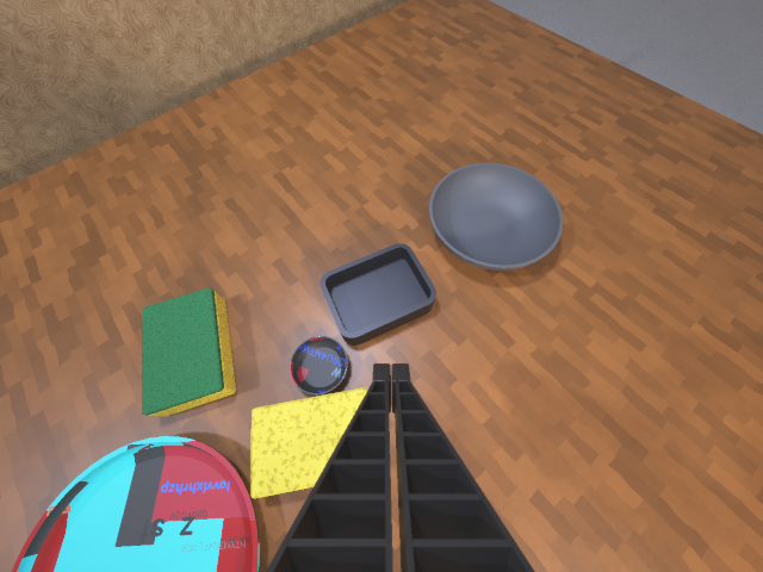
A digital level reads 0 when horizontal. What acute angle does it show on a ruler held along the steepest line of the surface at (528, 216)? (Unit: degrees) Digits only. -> 36
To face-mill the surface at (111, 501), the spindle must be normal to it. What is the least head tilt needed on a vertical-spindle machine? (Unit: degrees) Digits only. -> 0
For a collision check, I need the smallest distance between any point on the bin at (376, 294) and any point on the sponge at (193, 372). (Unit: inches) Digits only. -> 3.8
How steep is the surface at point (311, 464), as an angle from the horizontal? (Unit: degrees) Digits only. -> 0
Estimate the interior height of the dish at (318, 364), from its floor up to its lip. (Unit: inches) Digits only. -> 0.5
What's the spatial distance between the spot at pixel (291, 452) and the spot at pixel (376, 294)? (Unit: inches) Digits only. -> 5.9
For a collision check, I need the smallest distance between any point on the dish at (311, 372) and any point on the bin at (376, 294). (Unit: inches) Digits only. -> 0.2
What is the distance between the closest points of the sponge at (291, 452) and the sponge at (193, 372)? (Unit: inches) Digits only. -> 1.3
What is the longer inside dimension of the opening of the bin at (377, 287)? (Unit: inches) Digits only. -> 3.4
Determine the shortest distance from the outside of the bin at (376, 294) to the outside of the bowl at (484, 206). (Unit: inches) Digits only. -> 1.1
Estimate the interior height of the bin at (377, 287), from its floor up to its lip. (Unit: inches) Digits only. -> 0.8
